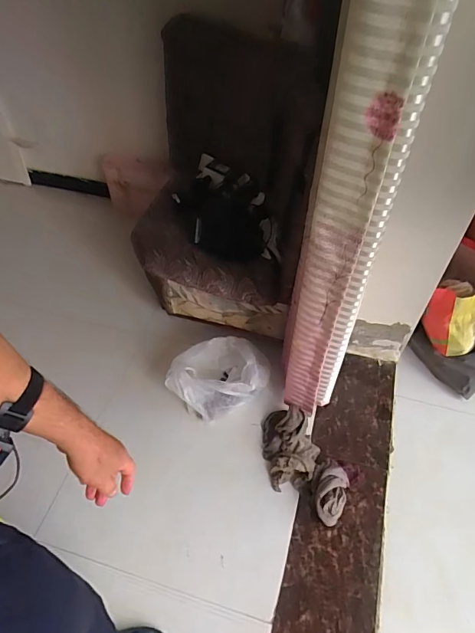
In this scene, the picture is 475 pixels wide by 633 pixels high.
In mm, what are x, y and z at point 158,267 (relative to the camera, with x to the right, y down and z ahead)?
(-273, -172, 1493)

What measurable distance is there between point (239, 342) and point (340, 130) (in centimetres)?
94.7

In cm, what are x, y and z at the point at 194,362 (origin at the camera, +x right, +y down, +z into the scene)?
(-15.5, 16.9, 156.8)

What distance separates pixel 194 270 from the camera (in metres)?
1.450

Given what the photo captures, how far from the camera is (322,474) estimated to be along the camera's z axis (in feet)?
4.436

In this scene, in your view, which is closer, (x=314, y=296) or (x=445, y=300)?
(x=314, y=296)

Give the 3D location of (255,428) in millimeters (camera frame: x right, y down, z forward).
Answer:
(63, 389, 1498)

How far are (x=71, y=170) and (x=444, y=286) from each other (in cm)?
181.1

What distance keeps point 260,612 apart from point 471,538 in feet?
2.782

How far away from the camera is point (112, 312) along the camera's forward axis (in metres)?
1.842

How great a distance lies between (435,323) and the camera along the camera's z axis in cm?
152.0

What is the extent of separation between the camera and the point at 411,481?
4.877 ft

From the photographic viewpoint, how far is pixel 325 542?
1.282m

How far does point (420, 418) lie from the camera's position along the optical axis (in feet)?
5.157

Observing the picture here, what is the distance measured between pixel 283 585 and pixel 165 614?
33.6 cm

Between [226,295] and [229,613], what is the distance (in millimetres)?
909

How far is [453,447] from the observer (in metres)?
1.575

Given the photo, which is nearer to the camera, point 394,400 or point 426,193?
point 426,193

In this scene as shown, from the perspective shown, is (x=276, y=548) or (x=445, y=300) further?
(x=445, y=300)

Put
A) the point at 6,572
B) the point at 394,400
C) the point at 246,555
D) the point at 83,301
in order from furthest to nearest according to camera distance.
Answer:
the point at 83,301 → the point at 394,400 → the point at 246,555 → the point at 6,572

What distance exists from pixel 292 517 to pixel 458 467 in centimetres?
68.7

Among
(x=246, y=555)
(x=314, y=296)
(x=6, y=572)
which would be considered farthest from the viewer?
(x=246, y=555)

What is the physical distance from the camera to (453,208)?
3.810 feet
